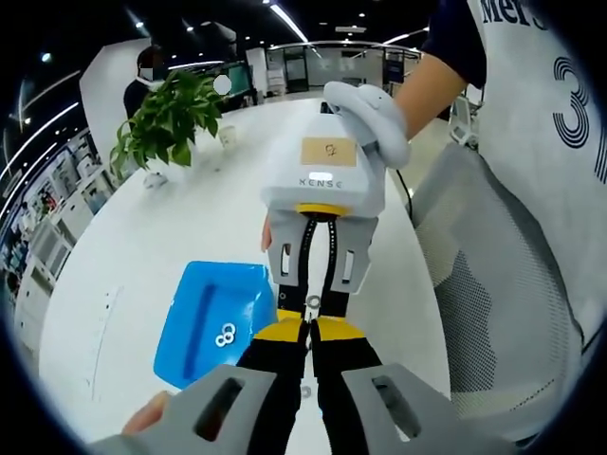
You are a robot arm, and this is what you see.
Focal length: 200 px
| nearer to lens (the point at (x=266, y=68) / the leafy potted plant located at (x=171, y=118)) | the leafy potted plant located at (x=171, y=118) |
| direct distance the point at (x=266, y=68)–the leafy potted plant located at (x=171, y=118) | 6.542 metres |
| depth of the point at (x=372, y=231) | 0.147 metres |
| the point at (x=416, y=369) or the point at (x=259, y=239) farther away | the point at (x=259, y=239) |
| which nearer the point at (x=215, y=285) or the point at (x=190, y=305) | the point at (x=190, y=305) |
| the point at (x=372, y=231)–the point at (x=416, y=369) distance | 0.180 metres |
